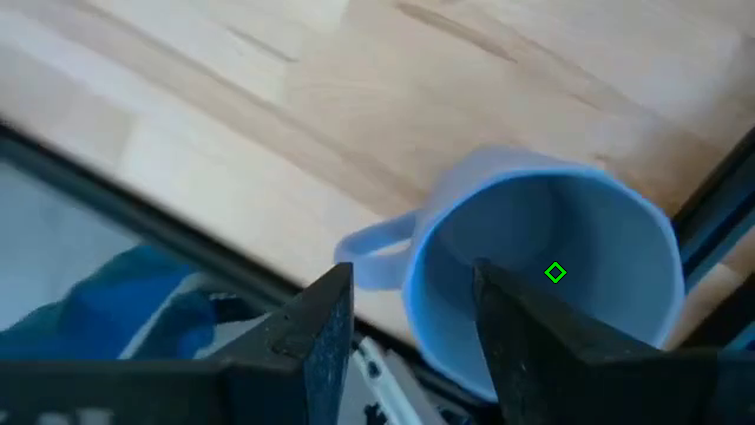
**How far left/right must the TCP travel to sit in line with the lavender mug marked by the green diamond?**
Right: 0.084 metres

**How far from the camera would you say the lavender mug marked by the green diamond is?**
0.202 metres

